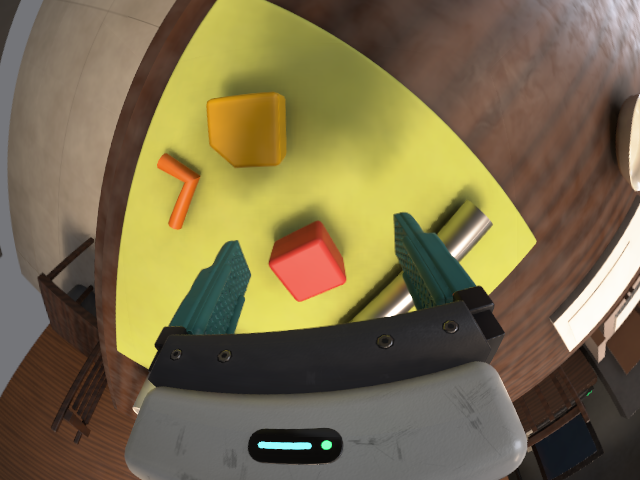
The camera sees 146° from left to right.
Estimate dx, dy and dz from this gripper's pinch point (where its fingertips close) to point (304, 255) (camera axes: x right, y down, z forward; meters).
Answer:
(-0.011, 0.008, 0.045)

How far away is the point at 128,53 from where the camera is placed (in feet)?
2.16

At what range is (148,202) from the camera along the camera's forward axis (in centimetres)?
21.4

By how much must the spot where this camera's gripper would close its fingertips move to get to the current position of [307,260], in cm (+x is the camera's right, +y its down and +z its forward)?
(-0.9, 1.3, 4.7)

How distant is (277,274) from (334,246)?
2.26 inches

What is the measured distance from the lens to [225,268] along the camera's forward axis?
0.405 feet

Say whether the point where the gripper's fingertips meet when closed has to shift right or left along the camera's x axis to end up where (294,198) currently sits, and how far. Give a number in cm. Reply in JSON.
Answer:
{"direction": "left", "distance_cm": 2.1}

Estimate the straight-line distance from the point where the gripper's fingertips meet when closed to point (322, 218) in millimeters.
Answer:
77

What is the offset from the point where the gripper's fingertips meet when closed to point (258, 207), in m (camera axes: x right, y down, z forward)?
(-0.054, -0.033, 0.067)

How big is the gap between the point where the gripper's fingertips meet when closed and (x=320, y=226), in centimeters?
6.2

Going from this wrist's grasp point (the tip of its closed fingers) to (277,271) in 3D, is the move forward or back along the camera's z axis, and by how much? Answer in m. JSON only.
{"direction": "forward", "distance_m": 0.052}

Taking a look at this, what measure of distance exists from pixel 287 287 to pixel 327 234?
0.06 m

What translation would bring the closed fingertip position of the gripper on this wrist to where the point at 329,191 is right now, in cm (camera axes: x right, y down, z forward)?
(1.0, -4.6, 6.1)

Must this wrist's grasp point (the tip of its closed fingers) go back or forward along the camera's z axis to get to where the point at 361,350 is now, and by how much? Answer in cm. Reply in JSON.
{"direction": "back", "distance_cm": 9.7}

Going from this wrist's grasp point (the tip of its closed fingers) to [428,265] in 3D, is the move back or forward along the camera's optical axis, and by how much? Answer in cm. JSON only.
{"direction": "back", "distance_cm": 5.8}

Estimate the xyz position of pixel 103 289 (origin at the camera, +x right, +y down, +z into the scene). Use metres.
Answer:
(-0.343, 0.078, 0.288)

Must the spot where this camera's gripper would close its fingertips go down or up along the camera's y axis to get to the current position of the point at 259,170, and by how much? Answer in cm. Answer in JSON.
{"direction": "up", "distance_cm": 6.3}

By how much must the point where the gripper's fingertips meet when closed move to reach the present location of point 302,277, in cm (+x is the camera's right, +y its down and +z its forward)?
(-1.3, 2.8, 5.5)

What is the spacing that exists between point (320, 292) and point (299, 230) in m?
0.06

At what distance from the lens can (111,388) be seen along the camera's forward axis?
50.2cm
